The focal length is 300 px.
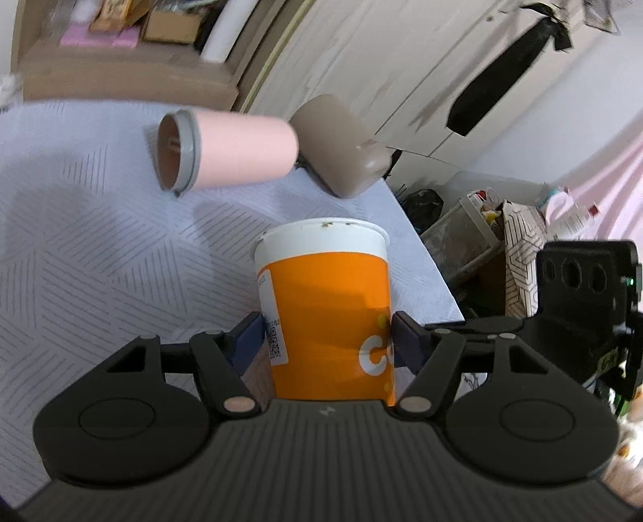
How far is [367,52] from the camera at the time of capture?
1.725 feet

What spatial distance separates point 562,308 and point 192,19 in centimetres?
74.6

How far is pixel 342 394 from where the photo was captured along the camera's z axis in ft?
0.413

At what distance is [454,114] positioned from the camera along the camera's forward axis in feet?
2.278

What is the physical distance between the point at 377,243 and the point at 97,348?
0.168m

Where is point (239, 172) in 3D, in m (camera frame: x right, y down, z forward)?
(-0.067, -0.058, 0.223)

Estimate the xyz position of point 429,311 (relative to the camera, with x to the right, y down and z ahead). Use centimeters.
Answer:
(11.7, 7.2, 31.5)

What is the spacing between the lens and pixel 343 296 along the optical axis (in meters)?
0.140

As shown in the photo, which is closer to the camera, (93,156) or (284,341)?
(284,341)

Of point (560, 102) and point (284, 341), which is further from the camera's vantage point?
point (560, 102)

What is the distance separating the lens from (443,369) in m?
0.072

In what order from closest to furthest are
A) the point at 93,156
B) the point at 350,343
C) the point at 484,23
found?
the point at 350,343 → the point at 93,156 → the point at 484,23

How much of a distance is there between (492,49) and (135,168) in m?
0.893

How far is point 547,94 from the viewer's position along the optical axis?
37.60 inches

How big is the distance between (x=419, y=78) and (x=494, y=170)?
0.809 meters

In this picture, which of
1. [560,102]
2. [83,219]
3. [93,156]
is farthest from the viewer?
[560,102]

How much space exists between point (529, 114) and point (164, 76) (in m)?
1.422

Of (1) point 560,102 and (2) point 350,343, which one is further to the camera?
(1) point 560,102

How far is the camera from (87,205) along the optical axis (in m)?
0.159

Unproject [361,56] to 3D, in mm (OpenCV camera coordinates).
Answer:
(76, -399, 530)

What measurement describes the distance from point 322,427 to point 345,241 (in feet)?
0.338

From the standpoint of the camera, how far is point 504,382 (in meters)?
0.060

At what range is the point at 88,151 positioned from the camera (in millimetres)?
176
